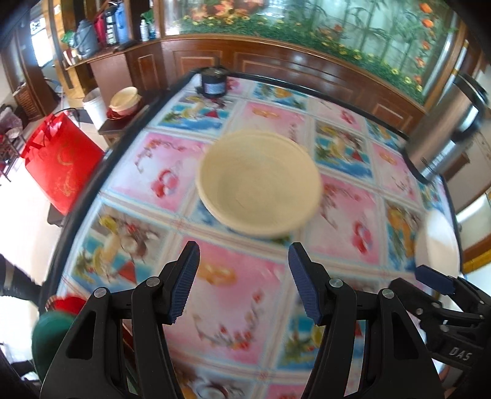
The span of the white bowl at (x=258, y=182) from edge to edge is 14 centimeters.
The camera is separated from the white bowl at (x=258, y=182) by 26 centimeters.
